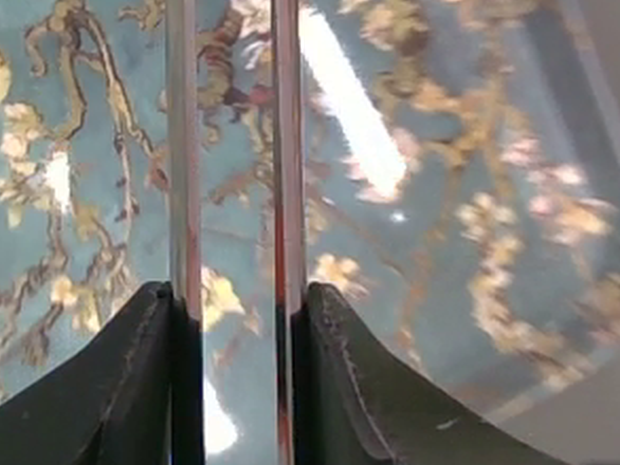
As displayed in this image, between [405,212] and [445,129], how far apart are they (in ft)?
0.10

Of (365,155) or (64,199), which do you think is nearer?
(64,199)

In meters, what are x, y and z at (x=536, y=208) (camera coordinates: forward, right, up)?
(0.298, 0.079, 0.009)

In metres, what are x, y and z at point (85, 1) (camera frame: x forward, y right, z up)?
(0.249, -0.070, 0.072)

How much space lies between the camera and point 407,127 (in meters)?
0.28

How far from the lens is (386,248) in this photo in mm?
287

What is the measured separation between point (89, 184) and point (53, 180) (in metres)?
0.01

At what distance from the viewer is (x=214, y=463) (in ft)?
0.94

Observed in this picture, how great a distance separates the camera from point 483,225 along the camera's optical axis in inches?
11.58

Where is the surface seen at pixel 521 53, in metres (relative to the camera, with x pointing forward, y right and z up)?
(0.286, 0.071, 0.061)

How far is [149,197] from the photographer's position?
0.868 ft

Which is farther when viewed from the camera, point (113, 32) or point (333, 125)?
point (333, 125)

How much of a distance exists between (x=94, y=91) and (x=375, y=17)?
0.10 m

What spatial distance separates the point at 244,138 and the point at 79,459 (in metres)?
0.20

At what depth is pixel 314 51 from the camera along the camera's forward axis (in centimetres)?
26.9

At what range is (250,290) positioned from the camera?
0.914 ft

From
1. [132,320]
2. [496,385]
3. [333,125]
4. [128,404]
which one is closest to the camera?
[128,404]

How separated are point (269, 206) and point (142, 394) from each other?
0.18 meters

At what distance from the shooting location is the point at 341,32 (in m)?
0.27

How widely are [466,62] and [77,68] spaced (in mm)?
129

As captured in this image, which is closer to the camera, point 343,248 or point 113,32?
point 113,32

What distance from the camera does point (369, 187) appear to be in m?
0.28

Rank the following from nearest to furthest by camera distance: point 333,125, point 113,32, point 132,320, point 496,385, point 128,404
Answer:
1. point 128,404
2. point 132,320
3. point 113,32
4. point 333,125
5. point 496,385
